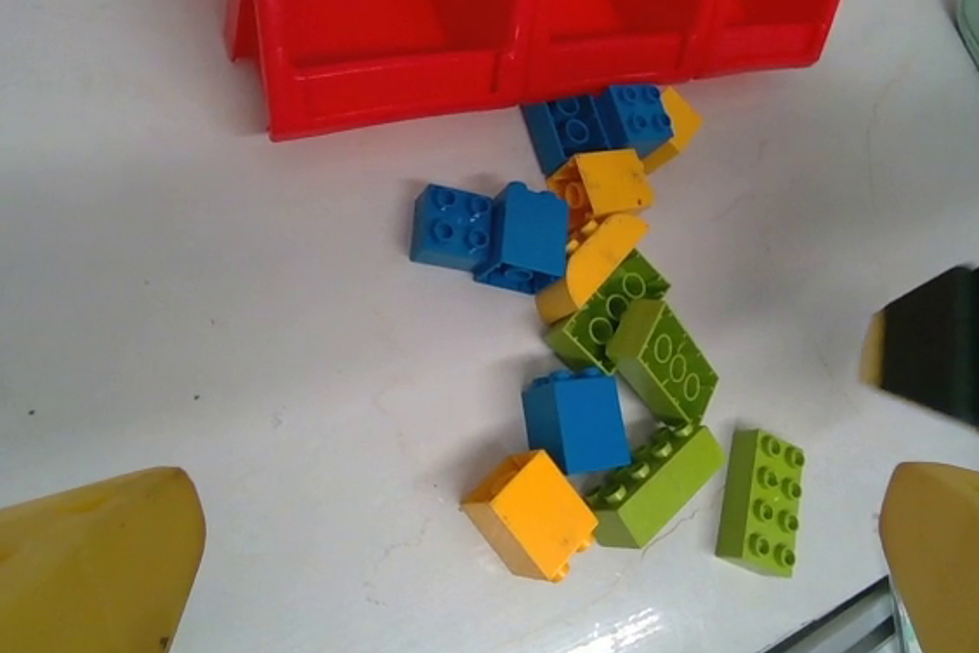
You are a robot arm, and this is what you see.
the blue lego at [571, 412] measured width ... 41 millimetres
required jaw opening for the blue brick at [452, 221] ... 34 millimetres
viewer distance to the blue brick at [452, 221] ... 301 millimetres
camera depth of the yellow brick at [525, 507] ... 263 millimetres
